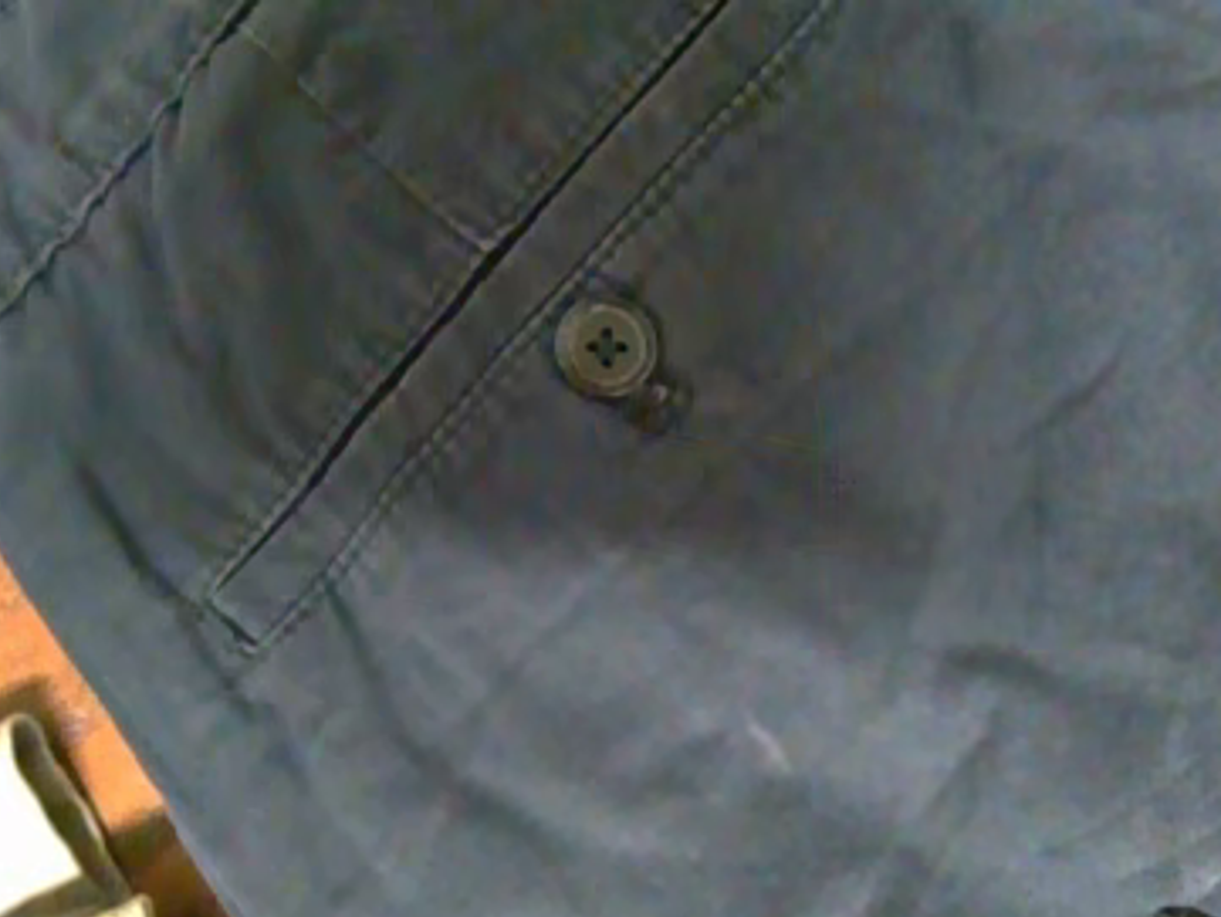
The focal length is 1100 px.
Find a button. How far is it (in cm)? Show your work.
Pixel: (607, 333)
Edge pixels: (556, 351), (657, 351)
Size in the image = 657 − 556 = 101 px
Physical size ≈ 1.5 cm
Depth = focal length × physical size ÷ size in the image = 1100 × 1.5 ÷ 101 = 16.3 cm
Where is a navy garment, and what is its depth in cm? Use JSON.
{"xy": [705, 739], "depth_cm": 16.7}
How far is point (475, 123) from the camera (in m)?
0.165
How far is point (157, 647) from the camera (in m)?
0.176
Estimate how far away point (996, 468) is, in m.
0.159
